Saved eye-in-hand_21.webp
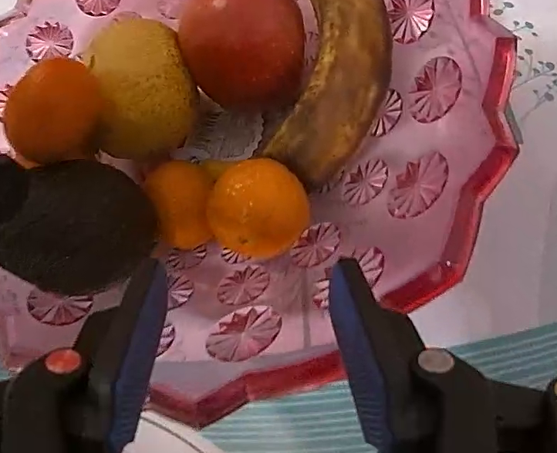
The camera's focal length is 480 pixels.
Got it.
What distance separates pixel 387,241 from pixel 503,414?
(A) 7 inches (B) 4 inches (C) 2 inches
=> (B)
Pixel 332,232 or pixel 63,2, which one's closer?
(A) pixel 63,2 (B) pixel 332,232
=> (B)
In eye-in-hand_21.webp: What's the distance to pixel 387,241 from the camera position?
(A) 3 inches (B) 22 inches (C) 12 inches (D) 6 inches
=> (D)
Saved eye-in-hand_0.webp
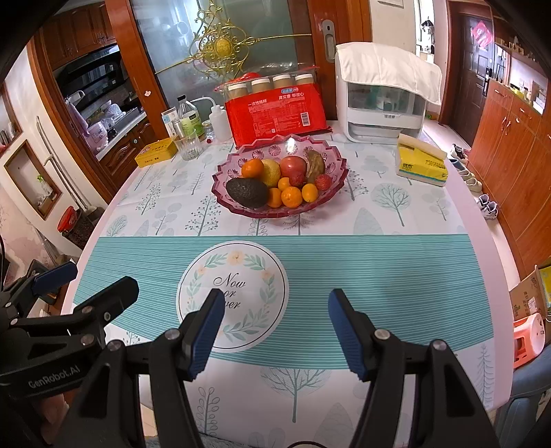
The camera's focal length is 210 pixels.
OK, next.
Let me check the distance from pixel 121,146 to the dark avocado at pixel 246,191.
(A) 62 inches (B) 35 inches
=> (A)
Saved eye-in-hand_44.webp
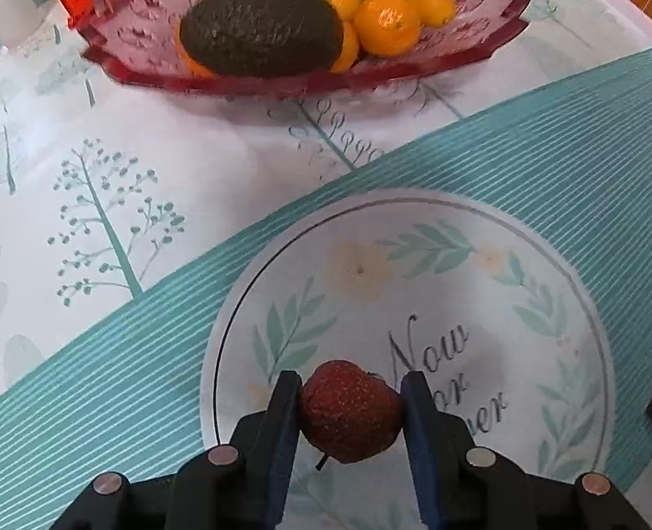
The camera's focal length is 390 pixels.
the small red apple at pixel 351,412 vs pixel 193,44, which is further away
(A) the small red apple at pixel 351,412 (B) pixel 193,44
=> (B)
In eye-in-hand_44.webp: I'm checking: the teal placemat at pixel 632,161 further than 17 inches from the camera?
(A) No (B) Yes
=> (A)
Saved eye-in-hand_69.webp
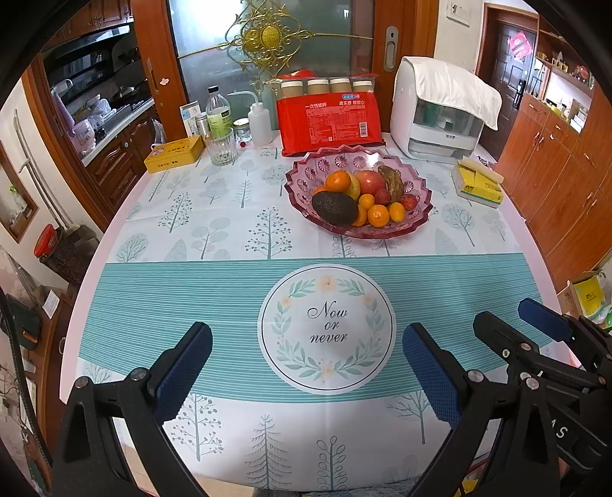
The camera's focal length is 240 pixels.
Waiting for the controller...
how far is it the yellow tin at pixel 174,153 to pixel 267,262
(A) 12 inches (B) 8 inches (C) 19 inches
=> (C)
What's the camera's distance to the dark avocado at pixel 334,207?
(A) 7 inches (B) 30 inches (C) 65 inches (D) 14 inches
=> (D)
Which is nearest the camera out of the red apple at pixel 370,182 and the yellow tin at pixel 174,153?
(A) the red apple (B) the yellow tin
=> (A)
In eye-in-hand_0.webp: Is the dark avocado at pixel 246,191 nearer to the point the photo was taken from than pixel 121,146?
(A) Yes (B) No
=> (A)
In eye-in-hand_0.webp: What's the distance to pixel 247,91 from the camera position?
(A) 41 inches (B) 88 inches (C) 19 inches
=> (C)
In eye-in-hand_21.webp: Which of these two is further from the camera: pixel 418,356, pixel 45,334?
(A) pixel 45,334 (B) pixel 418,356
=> (A)
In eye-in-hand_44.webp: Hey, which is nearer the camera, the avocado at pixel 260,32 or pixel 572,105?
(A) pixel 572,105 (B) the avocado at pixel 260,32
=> (B)
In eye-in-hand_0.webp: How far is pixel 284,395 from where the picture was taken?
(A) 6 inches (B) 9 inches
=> (B)
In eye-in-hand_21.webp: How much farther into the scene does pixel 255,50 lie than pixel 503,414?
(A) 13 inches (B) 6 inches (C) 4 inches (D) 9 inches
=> (C)
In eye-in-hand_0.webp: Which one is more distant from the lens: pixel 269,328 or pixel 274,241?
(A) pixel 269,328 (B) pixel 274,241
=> (B)
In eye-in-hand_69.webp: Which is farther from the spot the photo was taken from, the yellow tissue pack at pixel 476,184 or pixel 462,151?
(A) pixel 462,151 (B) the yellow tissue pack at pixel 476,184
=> (A)
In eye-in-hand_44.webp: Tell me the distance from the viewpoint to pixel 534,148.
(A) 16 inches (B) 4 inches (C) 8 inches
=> (C)
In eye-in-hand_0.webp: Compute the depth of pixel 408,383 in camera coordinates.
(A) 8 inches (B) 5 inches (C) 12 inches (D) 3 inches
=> (A)
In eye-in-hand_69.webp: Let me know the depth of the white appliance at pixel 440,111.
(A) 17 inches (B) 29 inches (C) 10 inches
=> (A)
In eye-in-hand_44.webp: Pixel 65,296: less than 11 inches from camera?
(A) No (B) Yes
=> (B)
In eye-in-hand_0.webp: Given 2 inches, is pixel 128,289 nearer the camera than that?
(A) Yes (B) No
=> (B)
